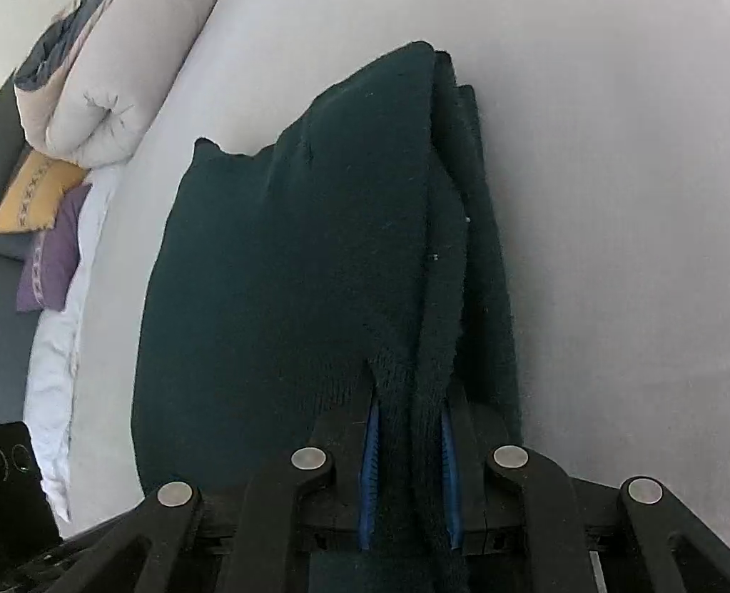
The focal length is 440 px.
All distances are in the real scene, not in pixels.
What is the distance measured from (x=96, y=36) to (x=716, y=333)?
1500mm

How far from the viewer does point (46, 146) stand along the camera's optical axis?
1.289 m

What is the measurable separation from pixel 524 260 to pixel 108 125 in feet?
4.520

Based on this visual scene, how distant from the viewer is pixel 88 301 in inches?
43.09

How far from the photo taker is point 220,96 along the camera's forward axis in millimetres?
617

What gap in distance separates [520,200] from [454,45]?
0.143 metres

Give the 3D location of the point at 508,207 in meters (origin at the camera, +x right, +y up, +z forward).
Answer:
(0.076, 0.047, 0.224)

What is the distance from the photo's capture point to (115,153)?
4.000 ft

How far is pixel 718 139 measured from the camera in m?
0.147

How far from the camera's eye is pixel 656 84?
172mm

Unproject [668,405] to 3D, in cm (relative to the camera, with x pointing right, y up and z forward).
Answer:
(12.4, -4.8, 14.8)

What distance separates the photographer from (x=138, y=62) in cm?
101.8

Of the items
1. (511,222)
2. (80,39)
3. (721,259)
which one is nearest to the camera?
(721,259)

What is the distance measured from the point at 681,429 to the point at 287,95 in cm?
45.0

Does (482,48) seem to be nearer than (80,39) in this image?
Yes

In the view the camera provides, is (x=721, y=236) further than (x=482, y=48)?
No

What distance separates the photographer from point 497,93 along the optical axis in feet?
0.804

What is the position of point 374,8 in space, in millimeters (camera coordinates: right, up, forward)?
(3, 273, 359)

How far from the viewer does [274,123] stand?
0.436m

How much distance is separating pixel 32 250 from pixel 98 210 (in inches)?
16.40

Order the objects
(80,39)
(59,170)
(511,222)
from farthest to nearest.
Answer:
(59,170) → (80,39) → (511,222)

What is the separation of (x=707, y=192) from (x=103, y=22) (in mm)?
1497

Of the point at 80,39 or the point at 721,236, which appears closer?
the point at 721,236
